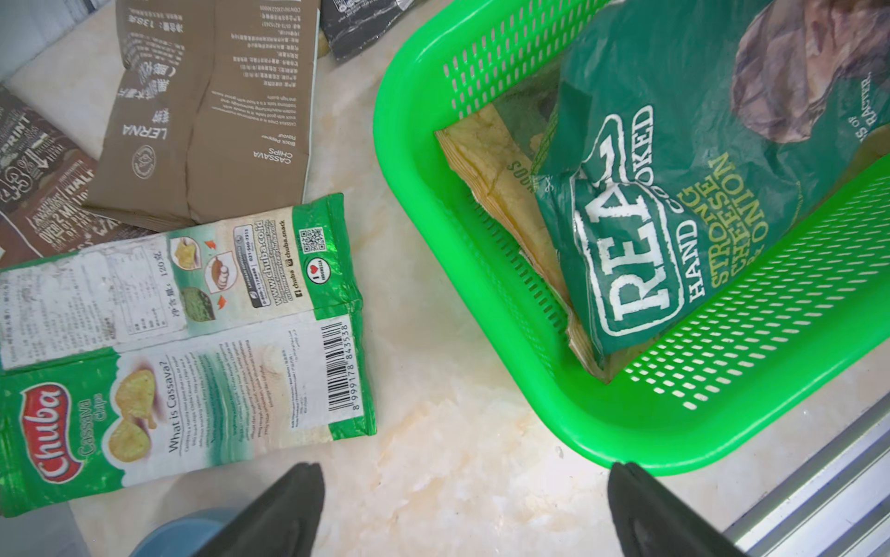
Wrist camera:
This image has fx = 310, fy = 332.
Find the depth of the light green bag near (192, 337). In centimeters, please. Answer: 24.2
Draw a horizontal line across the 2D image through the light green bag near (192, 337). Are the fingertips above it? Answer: no
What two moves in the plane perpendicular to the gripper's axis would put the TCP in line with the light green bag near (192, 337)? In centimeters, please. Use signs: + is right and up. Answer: -20.4, -5.0
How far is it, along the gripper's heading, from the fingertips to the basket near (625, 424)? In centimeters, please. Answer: 5.1
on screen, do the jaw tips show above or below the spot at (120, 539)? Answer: above
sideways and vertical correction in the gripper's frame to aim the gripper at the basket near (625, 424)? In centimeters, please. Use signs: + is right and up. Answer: 8.8, -4.0
